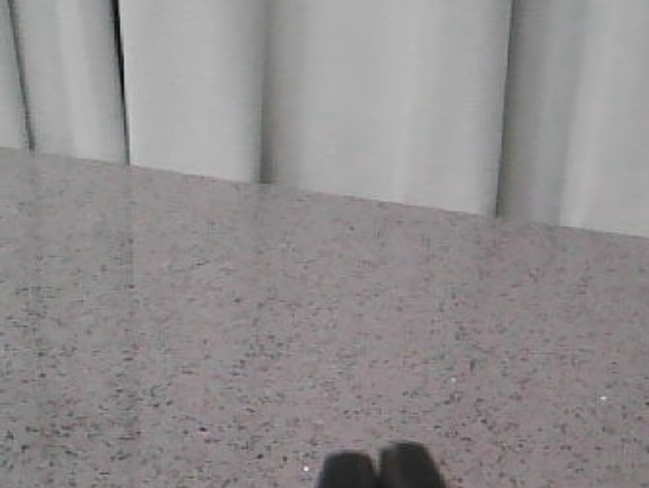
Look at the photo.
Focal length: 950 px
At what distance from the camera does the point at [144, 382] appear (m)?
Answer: 0.452 m
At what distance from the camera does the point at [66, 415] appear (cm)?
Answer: 42.8 cm
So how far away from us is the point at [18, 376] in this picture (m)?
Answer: 0.453 m
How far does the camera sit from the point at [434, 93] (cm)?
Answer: 61.5 cm
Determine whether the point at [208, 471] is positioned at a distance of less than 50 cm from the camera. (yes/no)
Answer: Yes
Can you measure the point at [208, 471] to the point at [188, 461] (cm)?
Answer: 1.1 cm
